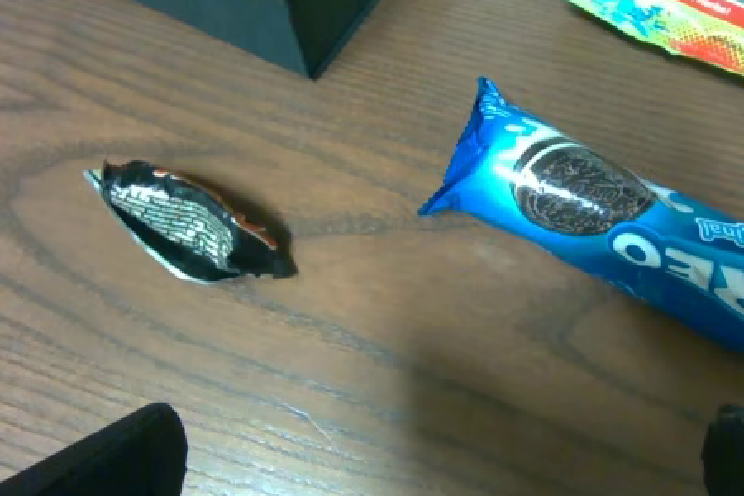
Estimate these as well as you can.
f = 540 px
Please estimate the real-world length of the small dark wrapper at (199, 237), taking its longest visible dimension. 71 millimetres
